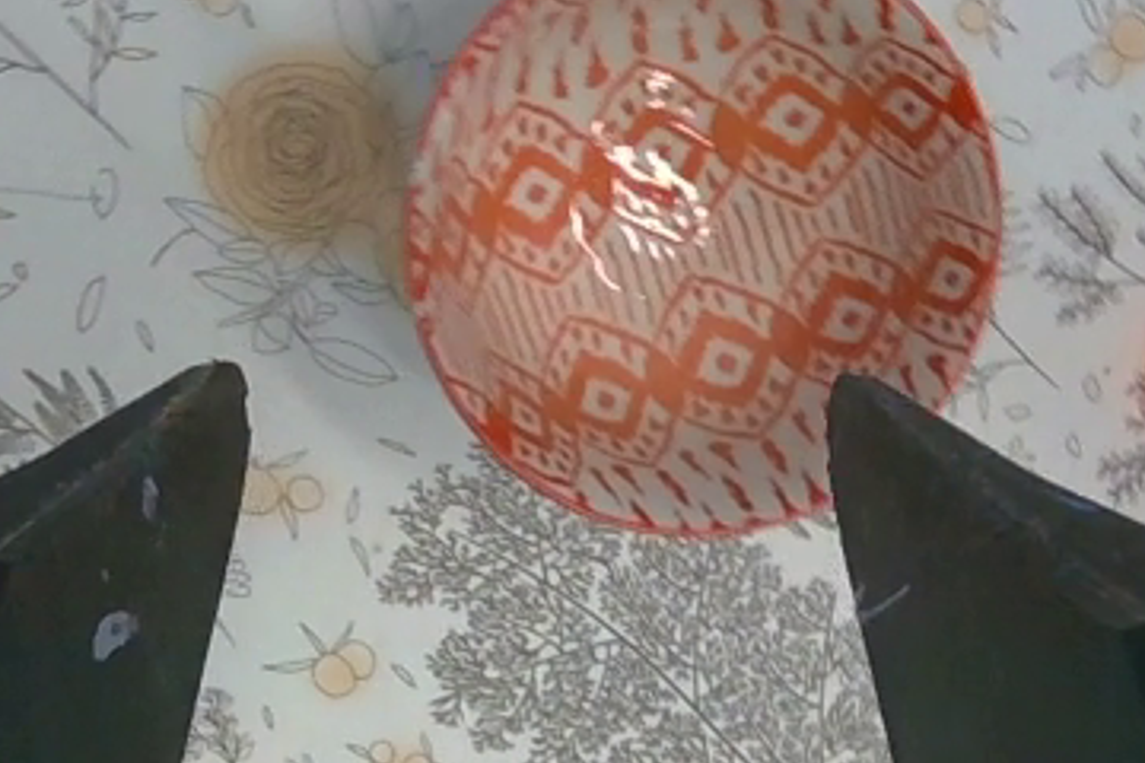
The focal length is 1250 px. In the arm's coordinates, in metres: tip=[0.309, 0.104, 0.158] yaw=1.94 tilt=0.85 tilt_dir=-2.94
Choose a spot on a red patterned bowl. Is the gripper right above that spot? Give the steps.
Red patterned bowl: pixel (698, 227)
Where the gripper would land: (455, 330)
Error right in the picture ~ 0.059 m
Error up in the picture ~ 0.018 m
Picture right, in the arm's axes = (cos(yaw), sin(yaw)) = (cos(1.94), sin(1.94)) = (-0.361, 0.933)
Picture up, in the arm's axes = (-sin(yaw), cos(yaw)) = (-0.933, -0.361)
Move = error right * picture right + error up * picture up = 0.059 * (-0.361, 0.933) + 0.018 * (-0.933, -0.361) = (-0.038, 0.049) m
Goal = tip + move = (0.309, 0.104) + (-0.038, 0.049) = (0.271, 0.153) m
Length of the move = sqrt((-0.038)**2 + 0.049**2) = 0.062 m
Lined up (within 0.02 m)? 0.062 >= 0.02, so no
